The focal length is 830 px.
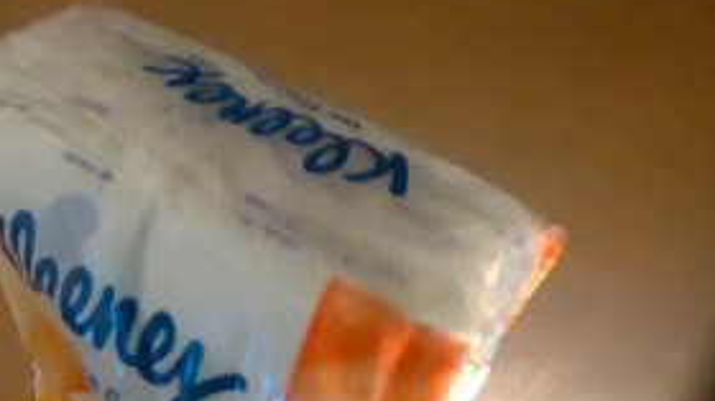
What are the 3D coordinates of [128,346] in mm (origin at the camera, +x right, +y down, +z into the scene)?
(-17, 11, 61)

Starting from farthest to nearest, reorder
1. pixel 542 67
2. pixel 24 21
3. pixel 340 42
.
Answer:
1. pixel 542 67
2. pixel 340 42
3. pixel 24 21

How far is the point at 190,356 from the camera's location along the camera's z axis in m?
0.06

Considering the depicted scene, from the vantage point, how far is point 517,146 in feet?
0.86

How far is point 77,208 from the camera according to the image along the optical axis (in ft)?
0.21

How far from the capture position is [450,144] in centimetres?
25.2

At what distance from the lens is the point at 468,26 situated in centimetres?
25.4

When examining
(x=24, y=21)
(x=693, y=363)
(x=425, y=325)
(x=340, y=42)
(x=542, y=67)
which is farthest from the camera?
(x=693, y=363)

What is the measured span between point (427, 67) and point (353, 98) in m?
0.03

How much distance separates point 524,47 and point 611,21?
36 millimetres

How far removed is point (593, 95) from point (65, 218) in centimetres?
23.4

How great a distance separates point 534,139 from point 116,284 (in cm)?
21.6

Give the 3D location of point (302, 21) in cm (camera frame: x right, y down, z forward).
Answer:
(-1.6, -5.0, 23.0)

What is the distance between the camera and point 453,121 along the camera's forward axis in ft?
0.82

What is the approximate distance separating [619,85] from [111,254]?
0.24 m

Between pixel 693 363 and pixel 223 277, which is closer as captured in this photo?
pixel 223 277

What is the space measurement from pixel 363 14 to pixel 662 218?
122 mm

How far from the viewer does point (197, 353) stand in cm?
6.0

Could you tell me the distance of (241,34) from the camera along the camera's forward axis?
0.22 metres

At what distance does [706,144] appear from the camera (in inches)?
11.59

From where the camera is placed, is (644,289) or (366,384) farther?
(644,289)

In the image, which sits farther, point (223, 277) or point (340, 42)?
point (340, 42)

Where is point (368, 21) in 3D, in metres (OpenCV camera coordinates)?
(0.003, -0.051, 0.239)
